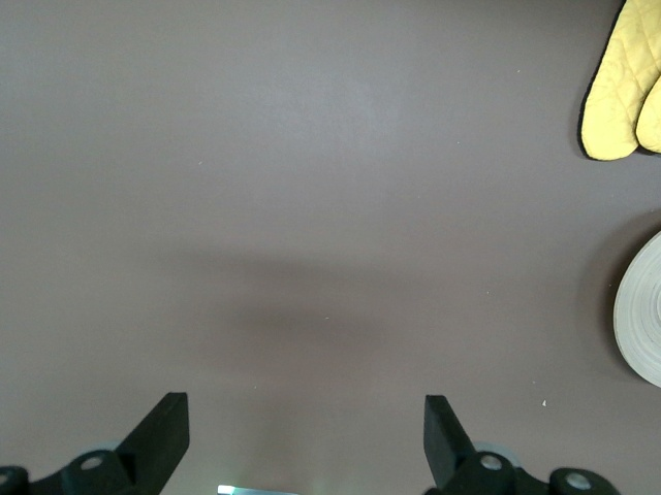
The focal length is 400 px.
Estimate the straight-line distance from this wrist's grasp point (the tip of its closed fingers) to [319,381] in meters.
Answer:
0.502

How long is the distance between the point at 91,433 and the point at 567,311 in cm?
80.0

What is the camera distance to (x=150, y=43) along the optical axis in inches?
21.31

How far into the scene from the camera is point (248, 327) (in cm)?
62.2

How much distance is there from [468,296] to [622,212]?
0.875 ft

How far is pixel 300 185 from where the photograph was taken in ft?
1.911

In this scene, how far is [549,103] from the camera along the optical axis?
574mm

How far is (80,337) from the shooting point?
61.9 centimetres

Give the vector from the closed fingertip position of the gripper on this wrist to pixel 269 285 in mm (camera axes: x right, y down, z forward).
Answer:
(-88, -12, 445)

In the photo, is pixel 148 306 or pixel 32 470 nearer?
pixel 148 306

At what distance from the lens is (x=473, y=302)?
629 millimetres

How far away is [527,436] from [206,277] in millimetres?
599

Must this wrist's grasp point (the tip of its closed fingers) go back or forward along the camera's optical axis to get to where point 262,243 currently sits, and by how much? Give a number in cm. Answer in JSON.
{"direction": "forward", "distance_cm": 43.2}

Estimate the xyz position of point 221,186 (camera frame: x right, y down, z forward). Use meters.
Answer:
(-0.163, -0.096, 0.580)

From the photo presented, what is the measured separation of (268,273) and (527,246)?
1.312 ft

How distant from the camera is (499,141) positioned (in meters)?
0.582

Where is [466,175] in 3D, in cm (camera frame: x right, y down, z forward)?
(19.6, -11.3, 59.0)

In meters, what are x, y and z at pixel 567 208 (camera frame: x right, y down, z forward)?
(0.356, -0.066, 0.605)

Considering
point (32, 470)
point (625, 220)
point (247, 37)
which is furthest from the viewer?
point (32, 470)

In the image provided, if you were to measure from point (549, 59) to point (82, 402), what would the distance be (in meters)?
0.885

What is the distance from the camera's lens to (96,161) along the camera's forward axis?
56.9 centimetres

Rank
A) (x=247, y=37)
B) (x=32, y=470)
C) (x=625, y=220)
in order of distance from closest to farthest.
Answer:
1. (x=247, y=37)
2. (x=625, y=220)
3. (x=32, y=470)

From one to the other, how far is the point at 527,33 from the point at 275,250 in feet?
1.544

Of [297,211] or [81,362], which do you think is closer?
[297,211]

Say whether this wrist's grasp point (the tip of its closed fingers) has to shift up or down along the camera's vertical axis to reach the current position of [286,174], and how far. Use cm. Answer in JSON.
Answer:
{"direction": "up", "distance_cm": 17.4}

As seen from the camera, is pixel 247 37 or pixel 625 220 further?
pixel 625 220

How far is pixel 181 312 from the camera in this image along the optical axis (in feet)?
2.020
